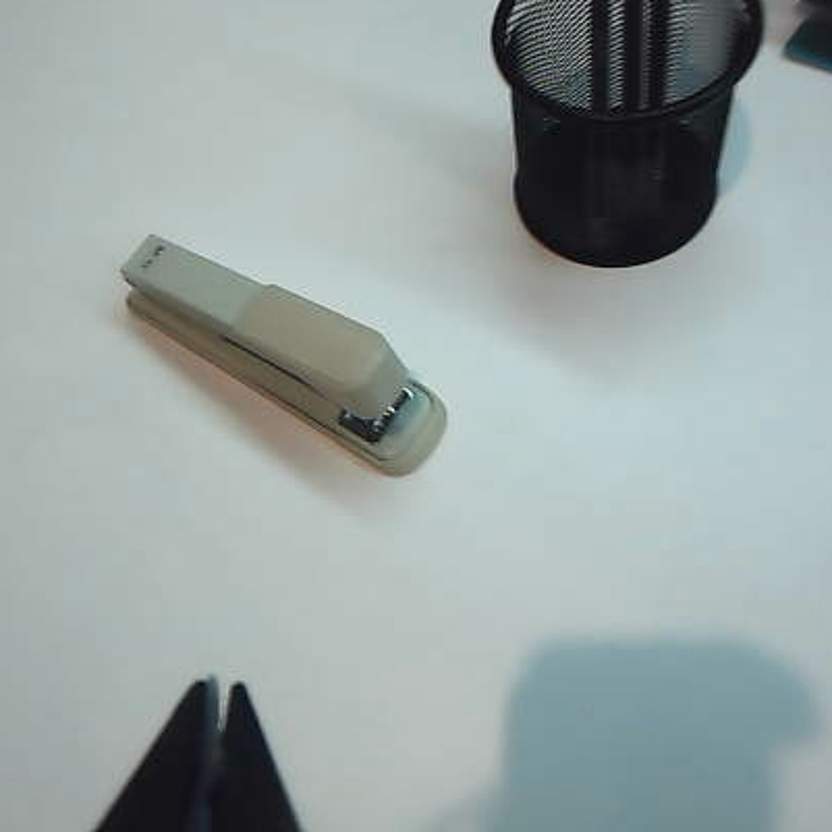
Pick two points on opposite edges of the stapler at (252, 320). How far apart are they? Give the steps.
Physical size ≈ 15.7 cm
Opposite edges: (139, 248), (439, 439)
Apparent size = √((439 - 139)² + (439 - 248)²) = 356 px
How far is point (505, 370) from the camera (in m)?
0.39
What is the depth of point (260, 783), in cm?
8.1
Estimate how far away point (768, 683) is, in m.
0.31
